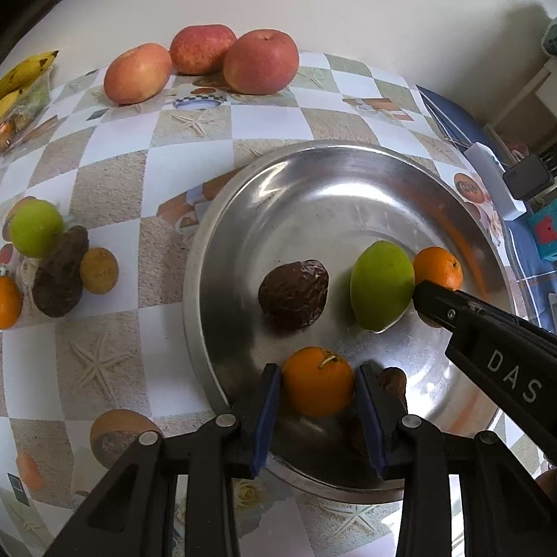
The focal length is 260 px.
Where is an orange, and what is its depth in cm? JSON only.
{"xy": [316, 375], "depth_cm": 10.7}
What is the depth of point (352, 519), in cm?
12.1
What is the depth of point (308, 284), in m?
0.126
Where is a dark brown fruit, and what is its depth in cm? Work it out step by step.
Pixel: (292, 292)
Endpoints: (260, 305), (328, 285)
Span in the image = sqrt((328 - 260)^2 + (305 - 285)^2) = 71 px
Actual span ≈ 3.5 cm
Depth = focal length * actual span / span in the image = 260 * 3.5 / 71 = 12.8 cm
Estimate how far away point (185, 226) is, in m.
0.143
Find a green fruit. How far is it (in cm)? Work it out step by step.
Pixel: (383, 277)
Endpoints: (366, 328), (394, 245)
Span in the image = sqrt((394 - 366)^2 + (328 - 245)^2) = 88 px
Actual span ≈ 4.9 cm
Depth = focal length * actual span / span in the image = 260 * 4.9 / 88 = 14.5 cm
